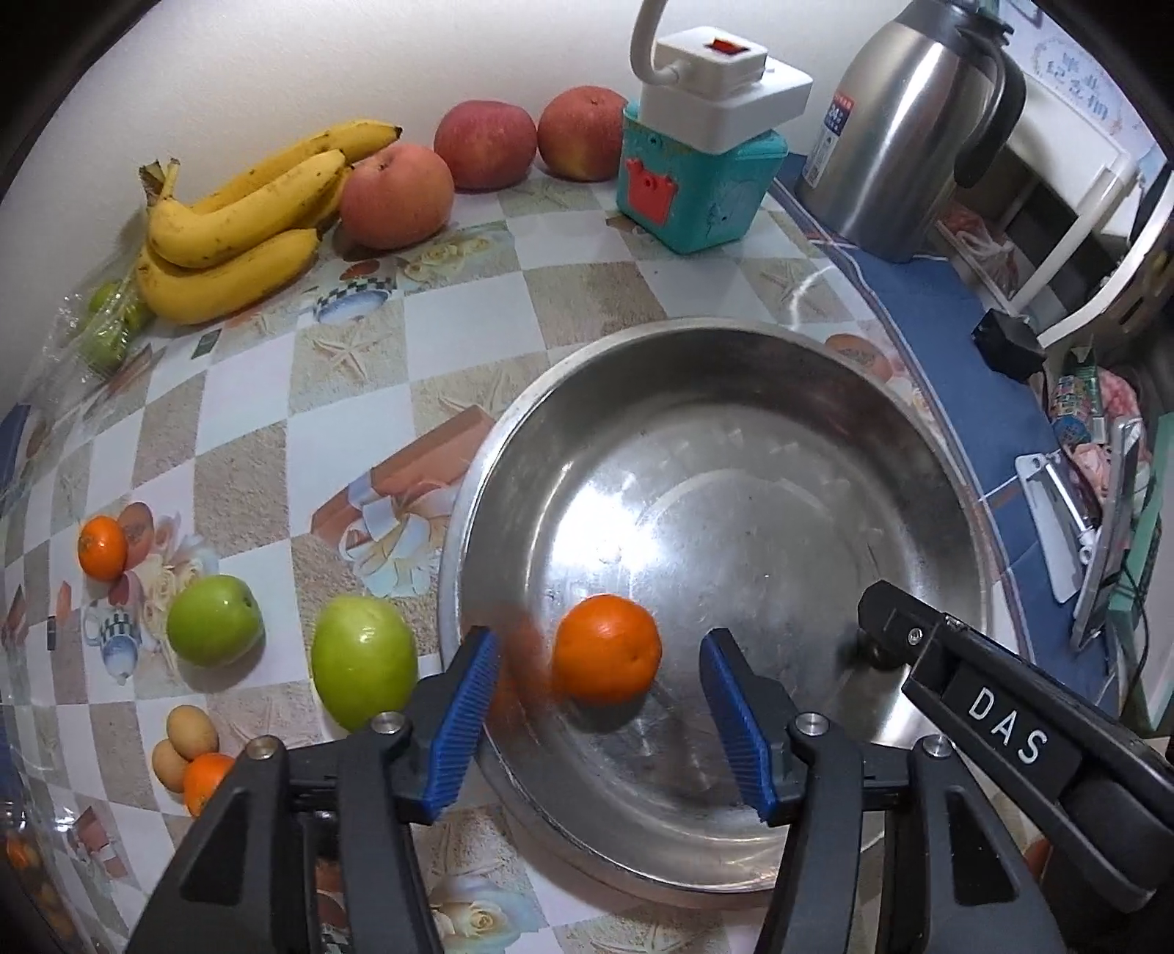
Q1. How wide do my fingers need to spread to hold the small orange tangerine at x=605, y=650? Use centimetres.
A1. approximately 3.5 centimetres

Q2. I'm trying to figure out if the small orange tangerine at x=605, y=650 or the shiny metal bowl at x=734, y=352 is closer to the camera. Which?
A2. the small orange tangerine

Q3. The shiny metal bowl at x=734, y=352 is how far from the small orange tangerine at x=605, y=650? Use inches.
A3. approximately 5.5 inches

